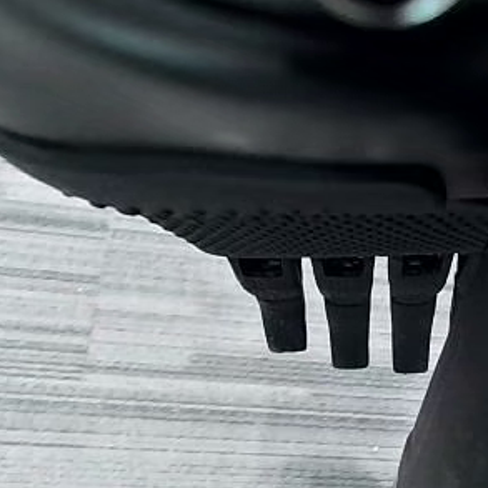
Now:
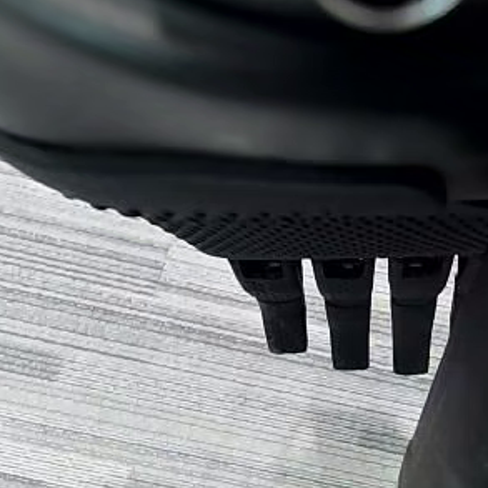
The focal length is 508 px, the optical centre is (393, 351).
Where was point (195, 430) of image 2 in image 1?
out of view
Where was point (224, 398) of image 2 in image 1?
[168, 470]
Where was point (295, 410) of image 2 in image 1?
[243, 469]
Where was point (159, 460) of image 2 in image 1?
out of view
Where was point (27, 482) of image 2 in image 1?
out of view
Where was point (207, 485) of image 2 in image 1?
out of view
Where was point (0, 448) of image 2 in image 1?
out of view
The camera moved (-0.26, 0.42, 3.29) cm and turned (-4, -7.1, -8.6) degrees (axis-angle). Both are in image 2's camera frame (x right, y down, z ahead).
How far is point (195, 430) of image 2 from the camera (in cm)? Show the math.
Same point in image 1: out of view, so can't triangulate
Depth ≈ 51.4 cm
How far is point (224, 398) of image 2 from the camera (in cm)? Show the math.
Same point in image 1: (168, 470)
Lens distortion: small
With the camera's turn undone = (168, 470) rotated by (4, 7.1, 8.6) degrees = (230, 400)
Disparity in x = 230 - 224 = 6 px, too small to triangulate
Depth ≈ 52.3 cm
